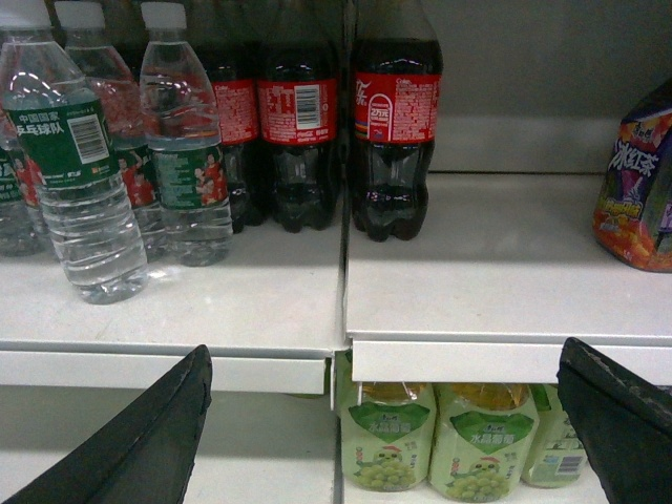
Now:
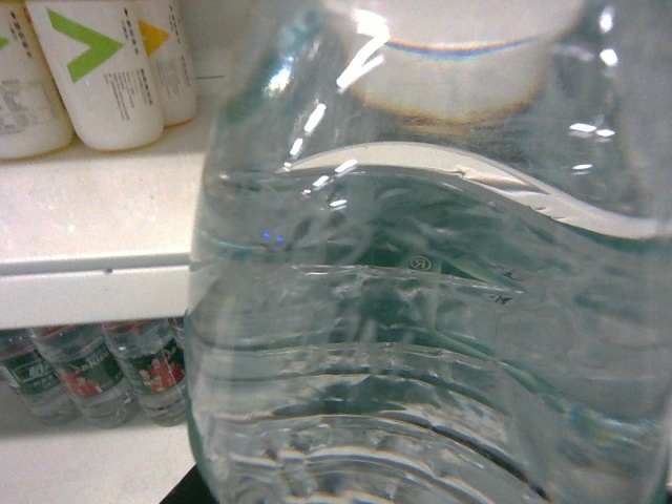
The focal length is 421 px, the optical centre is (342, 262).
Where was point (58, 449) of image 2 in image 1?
[10, 270]
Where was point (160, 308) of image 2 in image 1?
out of view
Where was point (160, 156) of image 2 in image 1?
out of view
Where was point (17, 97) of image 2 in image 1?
out of view
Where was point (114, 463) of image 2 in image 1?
[67, 284]
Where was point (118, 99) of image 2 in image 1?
out of view
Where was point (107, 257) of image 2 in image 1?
out of view
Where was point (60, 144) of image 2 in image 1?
out of view
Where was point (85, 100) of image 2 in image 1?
out of view
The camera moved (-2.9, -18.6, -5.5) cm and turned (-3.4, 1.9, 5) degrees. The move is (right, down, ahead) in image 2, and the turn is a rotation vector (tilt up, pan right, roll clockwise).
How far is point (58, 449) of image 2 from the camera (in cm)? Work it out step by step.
Same point in image 1: (10, 270)
Lens distortion: small
Without the rotation = (10, 270) rotated by (3.4, -1.9, -5) degrees = (-12, 275)
Disparity in y = 275 - 449 = -174 px
Pixels from centre = 275 - 262 = 13 px
Depth = (focal length * move down - pixels from centre * move ahead) / disparity = (421 * (-18.6) - 13 * (-5.5)) / (-174) = (-7830.6 - (-71.5)) / (-174) = -7759.1 / (-174) = 44.6 cm
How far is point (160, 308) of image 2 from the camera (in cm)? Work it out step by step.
Same point in image 1: out of view, so can't triangulate
Depth by eye ≈ 21.3 cm
